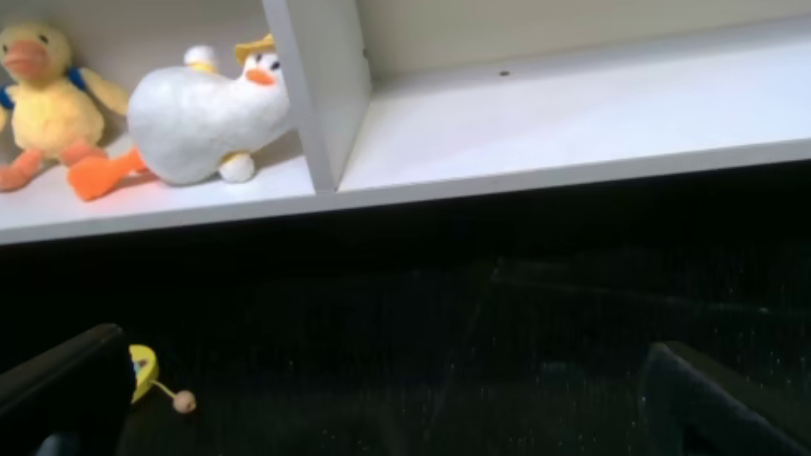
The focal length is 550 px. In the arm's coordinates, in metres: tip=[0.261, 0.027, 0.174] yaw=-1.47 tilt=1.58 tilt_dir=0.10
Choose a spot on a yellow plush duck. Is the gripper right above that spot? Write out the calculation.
Yellow plush duck: pixel (49, 102)
Where the gripper would land: below the image
Gap right in the image ~ -0.284 m
Gap up in the image ~ 0.322 m
Image right, in the arm's axes = (cos(yaw), sin(yaw)) = (cos(-1.47), sin(-1.47)) = (0.101, -0.995)
Image up, in the arm's axes = (-sin(yaw), cos(yaw)) = (0.995, 0.101)
Move = gap right * image right + gap up * image up = -0.284 * (0.101, -0.995) + 0.322 * (0.995, 0.101) = (0.292, 0.315) m
New position = tip + move = (0.261, 0.027) + (0.292, 0.315) = (0.553, 0.342) m
Length of the move = sqrt(0.292**2 + 0.315**2) = 0.430 m
Lined up (within 0.02 m)? 0.430 >= 0.02, so no
